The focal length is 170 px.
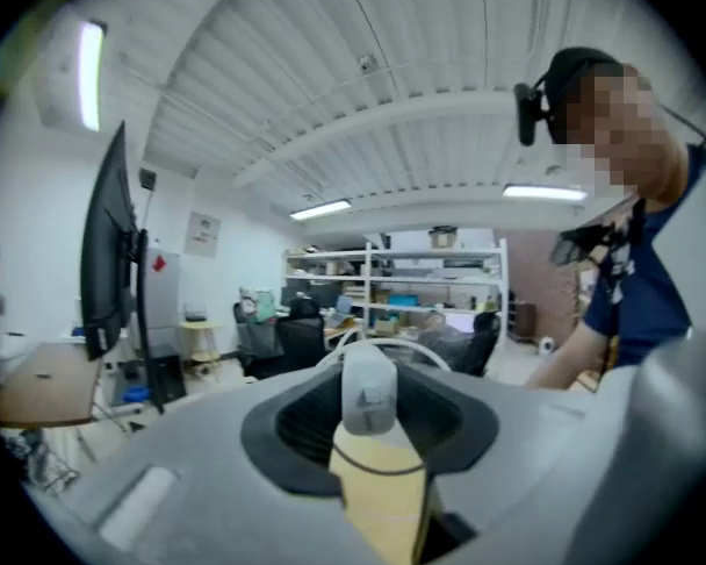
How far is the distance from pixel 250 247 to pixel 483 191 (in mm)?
3848

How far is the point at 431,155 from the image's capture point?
5.624 ft

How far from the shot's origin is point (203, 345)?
6.358 feet

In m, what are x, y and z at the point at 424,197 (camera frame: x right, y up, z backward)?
(1.126, 1.362, -2.486)

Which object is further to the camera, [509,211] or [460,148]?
[509,211]

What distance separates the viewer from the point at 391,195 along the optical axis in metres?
2.724

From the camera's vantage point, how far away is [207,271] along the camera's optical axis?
2.106m

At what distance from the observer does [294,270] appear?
356.8cm

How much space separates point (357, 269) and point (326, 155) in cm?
237.2

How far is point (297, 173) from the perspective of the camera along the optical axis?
2286 millimetres

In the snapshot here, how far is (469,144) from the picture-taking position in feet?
4.571

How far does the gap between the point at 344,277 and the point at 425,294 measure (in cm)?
202.8

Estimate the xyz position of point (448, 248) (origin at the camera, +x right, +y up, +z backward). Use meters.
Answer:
(1.311, 0.470, -2.184)

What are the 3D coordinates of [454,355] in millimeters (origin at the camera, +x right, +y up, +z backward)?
(741, -541, -1122)

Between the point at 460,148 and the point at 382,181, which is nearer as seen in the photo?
the point at 460,148

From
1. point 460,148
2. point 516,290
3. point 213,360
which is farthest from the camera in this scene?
point 516,290

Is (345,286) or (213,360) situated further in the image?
(345,286)

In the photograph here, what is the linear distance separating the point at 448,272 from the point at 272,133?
367.1cm

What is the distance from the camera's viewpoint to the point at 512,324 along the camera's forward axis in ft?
12.583

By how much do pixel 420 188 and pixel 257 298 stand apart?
2.765m

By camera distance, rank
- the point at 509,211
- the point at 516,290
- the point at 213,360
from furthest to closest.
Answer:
the point at 516,290, the point at 509,211, the point at 213,360

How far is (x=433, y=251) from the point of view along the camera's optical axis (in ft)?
7.311

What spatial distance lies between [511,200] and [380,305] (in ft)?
8.796
